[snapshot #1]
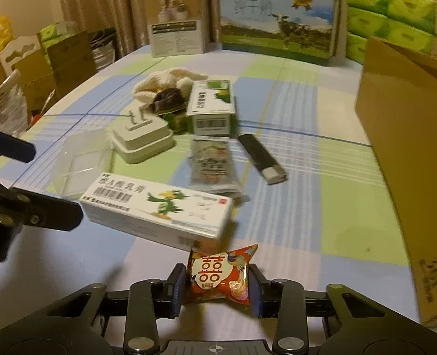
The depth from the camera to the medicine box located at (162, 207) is 0.19 m.
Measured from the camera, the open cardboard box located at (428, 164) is 0.15 m away.
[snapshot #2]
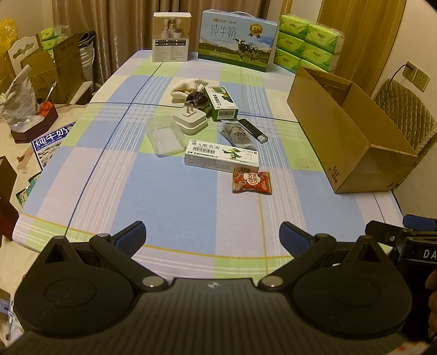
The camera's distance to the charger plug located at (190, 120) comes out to 0.40 m.
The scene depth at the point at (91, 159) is 0.33 m.
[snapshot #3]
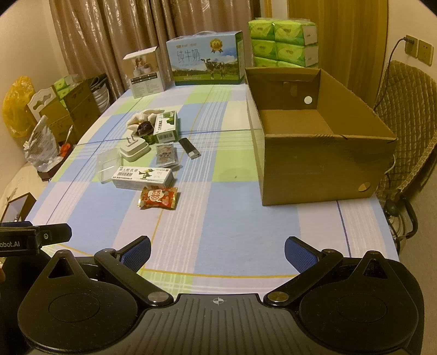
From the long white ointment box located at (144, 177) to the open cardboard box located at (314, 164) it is 0.29 m.
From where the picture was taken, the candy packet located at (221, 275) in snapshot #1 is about 0.13 m away.
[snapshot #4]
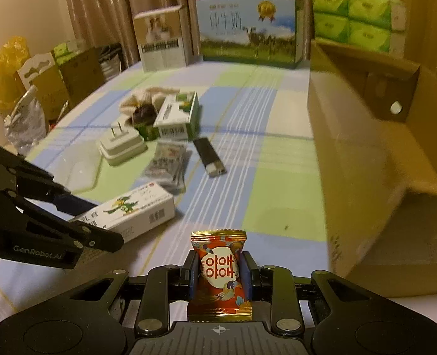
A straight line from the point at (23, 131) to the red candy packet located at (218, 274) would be 1.28 m long.
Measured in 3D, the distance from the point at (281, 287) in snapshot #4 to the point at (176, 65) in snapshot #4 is 0.67 m.
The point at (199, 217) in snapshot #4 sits 0.24 m from the camera.
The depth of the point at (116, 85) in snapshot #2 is 0.52 m.
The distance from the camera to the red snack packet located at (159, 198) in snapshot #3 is 0.34 m.
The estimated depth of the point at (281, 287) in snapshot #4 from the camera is 0.08 m.
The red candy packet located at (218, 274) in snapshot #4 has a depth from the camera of 0.12 m.
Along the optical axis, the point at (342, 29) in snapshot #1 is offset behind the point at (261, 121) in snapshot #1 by 0.23 m.
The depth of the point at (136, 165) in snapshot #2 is 0.34 m.
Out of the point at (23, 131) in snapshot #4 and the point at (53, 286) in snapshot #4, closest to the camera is the point at (53, 286) in snapshot #4.
